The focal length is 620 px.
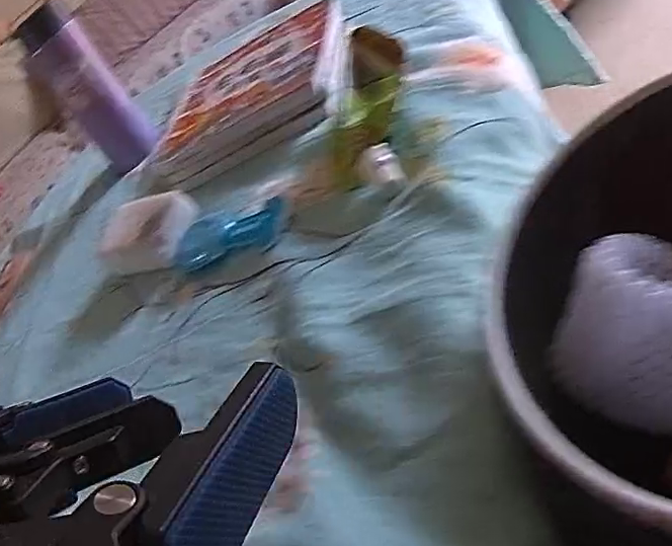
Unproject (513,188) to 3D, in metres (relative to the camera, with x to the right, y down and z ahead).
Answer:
(0.079, -0.037, 0.269)

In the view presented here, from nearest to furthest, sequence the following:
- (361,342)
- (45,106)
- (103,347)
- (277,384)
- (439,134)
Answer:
(277,384) → (361,342) → (439,134) → (103,347) → (45,106)

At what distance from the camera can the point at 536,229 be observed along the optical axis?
0.210 meters

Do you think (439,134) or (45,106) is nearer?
(439,134)

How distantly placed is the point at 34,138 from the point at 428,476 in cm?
209.7

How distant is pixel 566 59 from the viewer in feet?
2.208

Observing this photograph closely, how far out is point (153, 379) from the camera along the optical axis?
12.98 inches

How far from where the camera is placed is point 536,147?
302mm

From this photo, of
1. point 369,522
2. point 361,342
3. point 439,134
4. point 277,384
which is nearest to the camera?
point 277,384

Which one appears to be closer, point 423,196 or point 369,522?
point 369,522

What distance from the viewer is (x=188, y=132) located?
0.472m

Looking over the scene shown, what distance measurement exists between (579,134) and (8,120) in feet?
6.886

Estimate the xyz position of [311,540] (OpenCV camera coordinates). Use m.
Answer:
(-0.012, 0.086, 0.190)

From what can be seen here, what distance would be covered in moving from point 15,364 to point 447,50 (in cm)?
39.9

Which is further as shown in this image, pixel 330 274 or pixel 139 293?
pixel 139 293

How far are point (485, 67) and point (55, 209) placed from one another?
1.644 ft

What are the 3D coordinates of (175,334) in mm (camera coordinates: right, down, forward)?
(-91, 35, 343)

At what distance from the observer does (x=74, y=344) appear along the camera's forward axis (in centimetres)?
42.0

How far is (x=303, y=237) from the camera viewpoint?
325 mm

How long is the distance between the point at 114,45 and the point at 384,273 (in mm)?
1949

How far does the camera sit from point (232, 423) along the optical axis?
102 mm

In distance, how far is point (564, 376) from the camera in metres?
0.202

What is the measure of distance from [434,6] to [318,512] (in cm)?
39.6
